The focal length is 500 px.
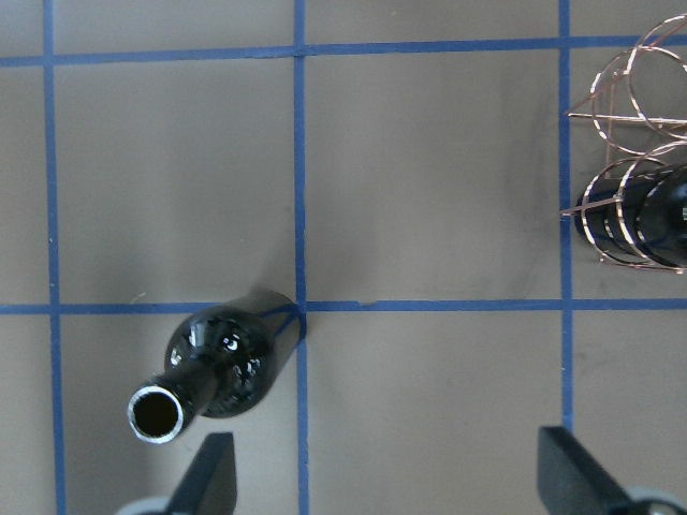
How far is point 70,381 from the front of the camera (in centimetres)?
48.7

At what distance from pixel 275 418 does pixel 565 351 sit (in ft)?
0.914

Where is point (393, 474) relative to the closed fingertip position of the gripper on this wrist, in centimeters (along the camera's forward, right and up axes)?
(31.1, 3.3, -14.8)

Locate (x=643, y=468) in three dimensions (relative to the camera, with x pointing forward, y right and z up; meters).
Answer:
(0.459, 0.275, -0.195)

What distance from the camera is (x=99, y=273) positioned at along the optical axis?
483 mm

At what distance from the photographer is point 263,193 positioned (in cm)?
47.3

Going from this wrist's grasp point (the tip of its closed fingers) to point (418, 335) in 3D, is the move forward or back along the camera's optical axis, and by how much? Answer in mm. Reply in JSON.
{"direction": "forward", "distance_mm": 308}

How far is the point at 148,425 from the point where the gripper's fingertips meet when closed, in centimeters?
12.5

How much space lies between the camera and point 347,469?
1.554ft

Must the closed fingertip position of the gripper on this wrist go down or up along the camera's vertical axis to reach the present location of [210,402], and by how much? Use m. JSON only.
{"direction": "down", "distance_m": 0.022}

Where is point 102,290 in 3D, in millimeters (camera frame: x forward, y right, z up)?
(483, -235, -32)

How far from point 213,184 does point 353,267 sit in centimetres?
15.6

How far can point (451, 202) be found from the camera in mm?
464

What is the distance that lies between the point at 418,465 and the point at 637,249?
0.892 feet

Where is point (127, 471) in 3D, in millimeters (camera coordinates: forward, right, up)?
(485, -213, -209)

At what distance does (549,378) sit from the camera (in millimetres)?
462

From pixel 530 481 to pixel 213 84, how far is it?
1.568 feet

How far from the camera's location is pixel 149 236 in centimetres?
47.9

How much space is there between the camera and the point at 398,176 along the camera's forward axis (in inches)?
18.34

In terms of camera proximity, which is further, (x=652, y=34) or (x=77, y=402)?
(x=77, y=402)

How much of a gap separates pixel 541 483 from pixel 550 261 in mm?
348

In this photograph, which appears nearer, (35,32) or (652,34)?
(652,34)

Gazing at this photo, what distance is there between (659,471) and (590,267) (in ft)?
0.655

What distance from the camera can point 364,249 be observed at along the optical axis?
0.469 m
